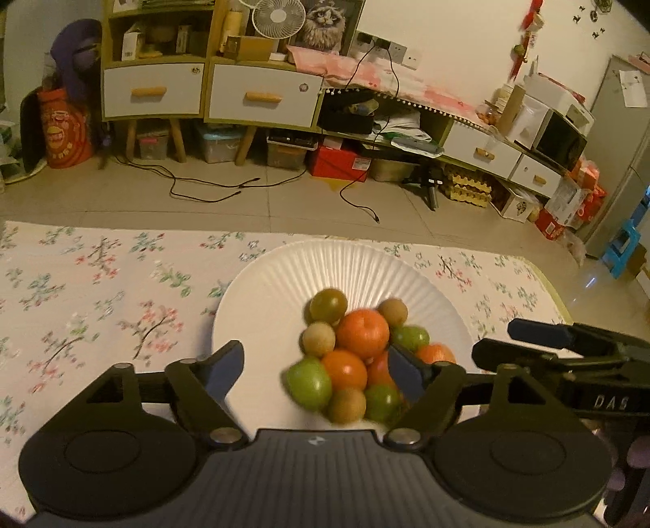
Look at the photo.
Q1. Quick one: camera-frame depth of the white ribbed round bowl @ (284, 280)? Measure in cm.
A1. Roughly 24.3 cm

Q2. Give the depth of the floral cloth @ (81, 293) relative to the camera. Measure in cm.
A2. Roughly 21.2 cm

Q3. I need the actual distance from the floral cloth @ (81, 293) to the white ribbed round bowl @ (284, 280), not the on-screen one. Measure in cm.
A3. Roughly 18.9 cm

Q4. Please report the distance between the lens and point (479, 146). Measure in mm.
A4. Roughly 1071 mm

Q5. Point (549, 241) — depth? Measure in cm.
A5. Roughly 140.1 cm

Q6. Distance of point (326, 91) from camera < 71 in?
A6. Yes

